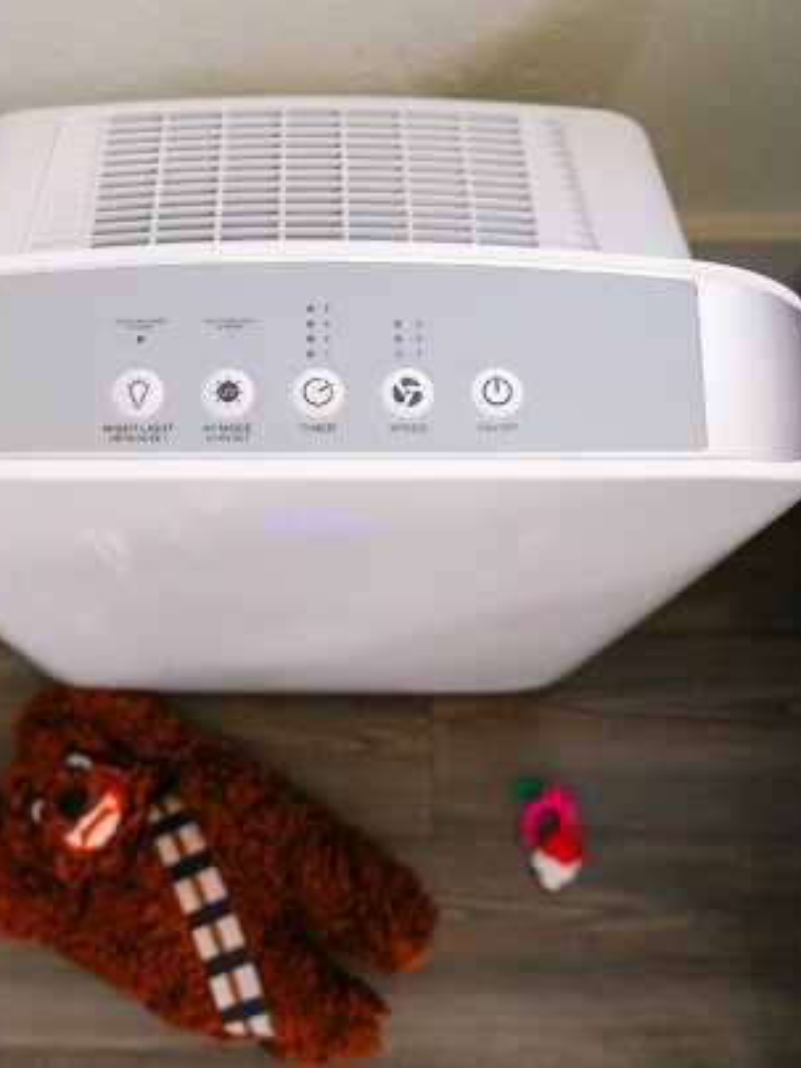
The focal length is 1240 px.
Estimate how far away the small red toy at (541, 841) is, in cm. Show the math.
Opposite edges: (532, 776), (557, 891)
Actual size ~ 9.6 cm
Size in pixels = sqrt((557 - 532)**2 + (891 - 776)**2) = 118 px
Distance from the camera = focal length * actual size / size in pixels = 1240 * 9.6 / 118 = 100.9 cm
